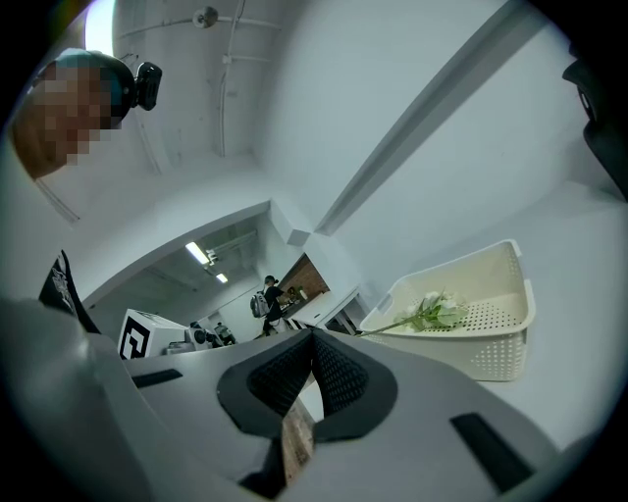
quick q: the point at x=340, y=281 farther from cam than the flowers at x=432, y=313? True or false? True
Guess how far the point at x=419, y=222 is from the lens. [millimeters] About 878 millimeters
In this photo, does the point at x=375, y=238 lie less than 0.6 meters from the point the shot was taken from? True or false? False
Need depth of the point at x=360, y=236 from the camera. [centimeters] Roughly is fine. About 135 centimeters
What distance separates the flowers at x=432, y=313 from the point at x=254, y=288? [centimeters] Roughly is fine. About 621 centimeters
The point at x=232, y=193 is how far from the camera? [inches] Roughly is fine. About 61 inches
